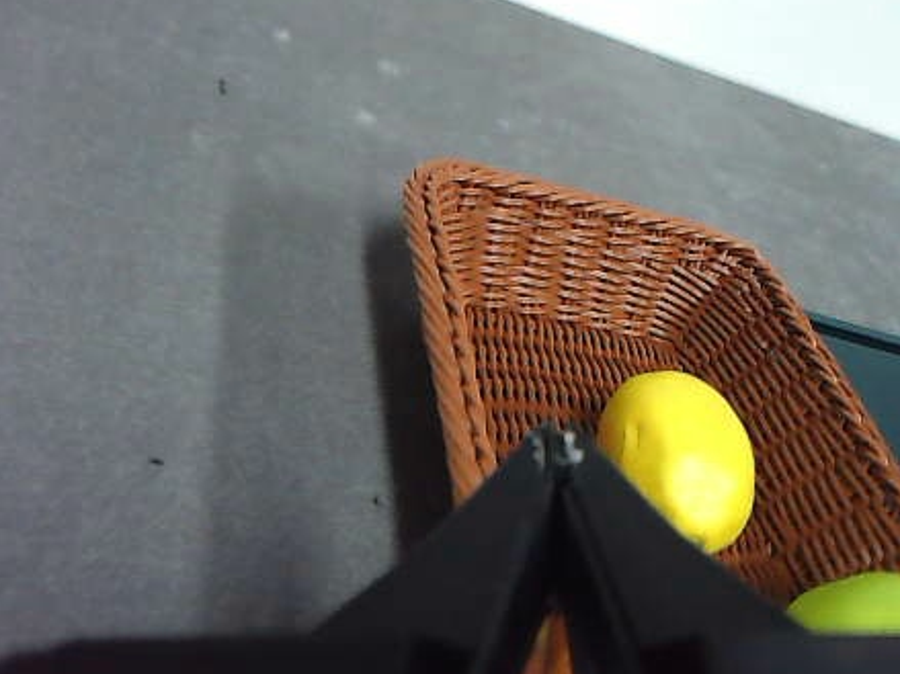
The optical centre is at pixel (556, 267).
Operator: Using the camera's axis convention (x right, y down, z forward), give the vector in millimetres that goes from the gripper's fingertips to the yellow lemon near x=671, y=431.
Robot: (39, 28, 202)
